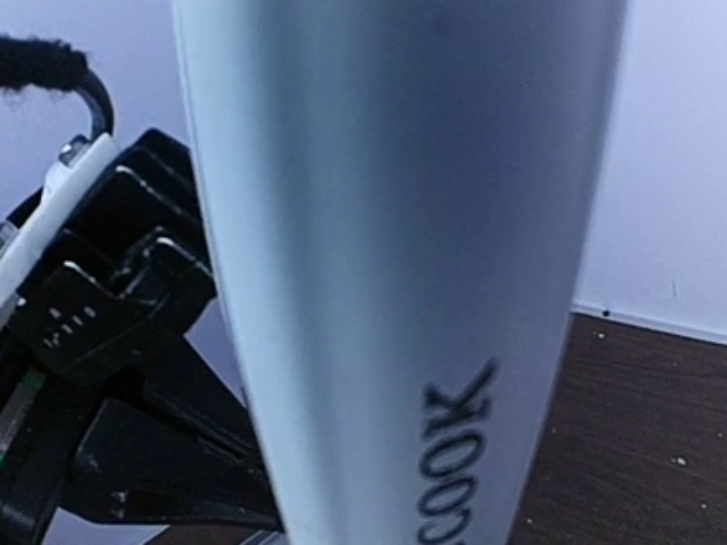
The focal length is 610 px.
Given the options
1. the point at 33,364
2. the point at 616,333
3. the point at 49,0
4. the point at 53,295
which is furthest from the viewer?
the point at 616,333

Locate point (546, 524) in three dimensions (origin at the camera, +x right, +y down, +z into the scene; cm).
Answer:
(14.5, 20.9, 45.8)

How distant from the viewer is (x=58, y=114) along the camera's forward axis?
1.584 ft

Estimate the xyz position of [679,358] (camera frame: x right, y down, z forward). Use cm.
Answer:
(33.0, 9.7, 58.1)

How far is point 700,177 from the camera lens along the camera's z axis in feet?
1.790

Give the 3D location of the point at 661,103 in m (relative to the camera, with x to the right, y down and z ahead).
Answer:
(0.296, -0.165, 0.542)

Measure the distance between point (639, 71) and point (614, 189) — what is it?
141 millimetres

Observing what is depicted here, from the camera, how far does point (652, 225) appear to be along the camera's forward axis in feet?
2.017

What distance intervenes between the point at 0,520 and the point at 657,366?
0.607m

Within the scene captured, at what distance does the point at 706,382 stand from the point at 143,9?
65.6cm

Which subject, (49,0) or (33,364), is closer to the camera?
(33,364)

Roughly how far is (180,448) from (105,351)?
0.059 m

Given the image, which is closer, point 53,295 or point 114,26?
point 53,295

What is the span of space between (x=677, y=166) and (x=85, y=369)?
59.8 centimetres

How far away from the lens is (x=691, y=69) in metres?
0.500

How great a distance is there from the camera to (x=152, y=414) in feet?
0.511

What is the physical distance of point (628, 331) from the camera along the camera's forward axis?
2.134 ft

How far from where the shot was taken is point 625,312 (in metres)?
0.689

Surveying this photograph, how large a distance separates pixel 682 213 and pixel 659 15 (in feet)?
0.684

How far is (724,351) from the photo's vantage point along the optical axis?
56.4 cm

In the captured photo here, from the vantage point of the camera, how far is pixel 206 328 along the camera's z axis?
62.9 cm

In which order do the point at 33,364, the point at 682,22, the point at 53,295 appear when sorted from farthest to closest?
the point at 682,22 > the point at 33,364 > the point at 53,295
